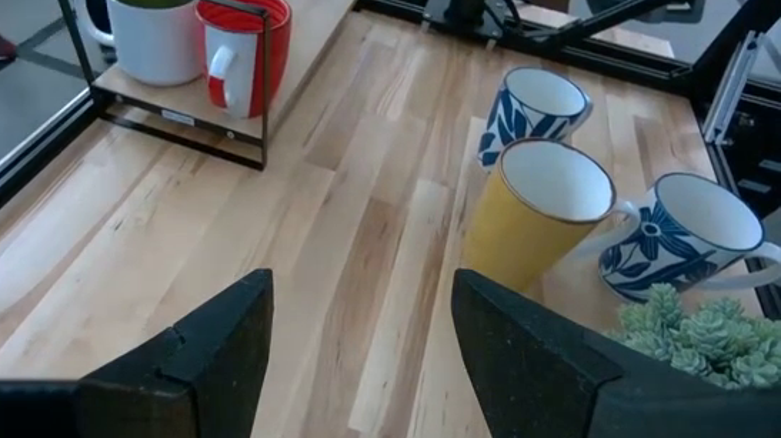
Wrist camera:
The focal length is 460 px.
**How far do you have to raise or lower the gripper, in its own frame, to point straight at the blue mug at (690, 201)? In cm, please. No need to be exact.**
down 8

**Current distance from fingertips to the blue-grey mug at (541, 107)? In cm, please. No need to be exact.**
44

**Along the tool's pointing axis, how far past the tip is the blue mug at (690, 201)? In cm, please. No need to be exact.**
29

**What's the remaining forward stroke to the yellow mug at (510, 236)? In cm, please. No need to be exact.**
25

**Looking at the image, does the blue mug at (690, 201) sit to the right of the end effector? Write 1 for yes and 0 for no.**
1

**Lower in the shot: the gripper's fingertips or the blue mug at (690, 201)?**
the gripper's fingertips

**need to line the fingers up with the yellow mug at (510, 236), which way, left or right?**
right

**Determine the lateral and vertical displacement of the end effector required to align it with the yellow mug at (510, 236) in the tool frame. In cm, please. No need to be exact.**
right 14 / down 9

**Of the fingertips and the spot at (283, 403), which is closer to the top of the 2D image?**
the fingertips

